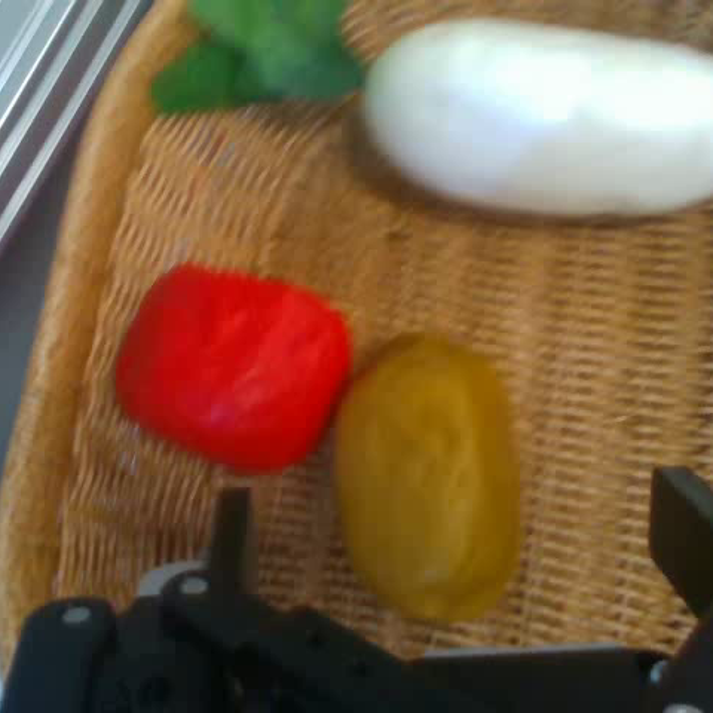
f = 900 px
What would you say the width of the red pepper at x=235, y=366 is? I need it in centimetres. Roughly 7.1 cm.
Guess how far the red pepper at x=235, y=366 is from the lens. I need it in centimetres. Estimated at 27.5 cm.
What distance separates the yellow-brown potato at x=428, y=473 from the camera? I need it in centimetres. About 25.7 cm from the camera.
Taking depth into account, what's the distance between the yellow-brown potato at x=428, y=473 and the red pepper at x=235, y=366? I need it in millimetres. Around 66 mm, point to point.
